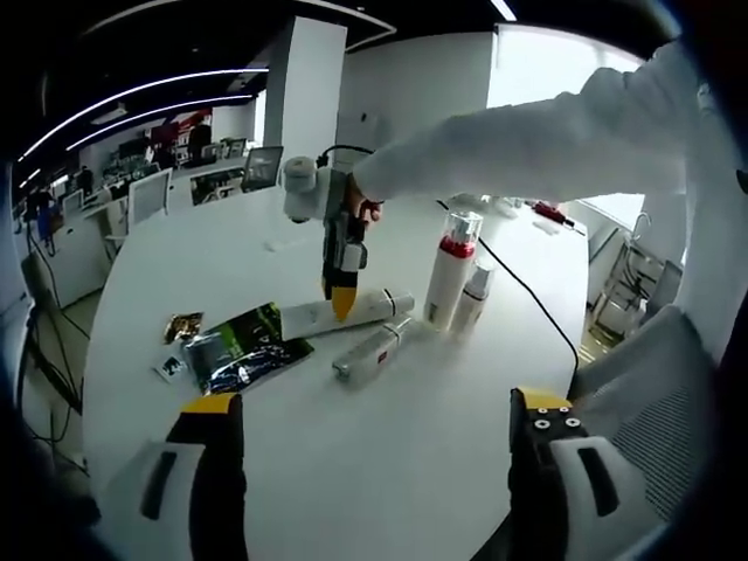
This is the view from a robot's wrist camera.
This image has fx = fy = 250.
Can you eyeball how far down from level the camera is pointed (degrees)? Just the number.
33

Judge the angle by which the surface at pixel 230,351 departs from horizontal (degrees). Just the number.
1

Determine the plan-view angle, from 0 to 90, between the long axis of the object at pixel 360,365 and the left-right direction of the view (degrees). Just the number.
47

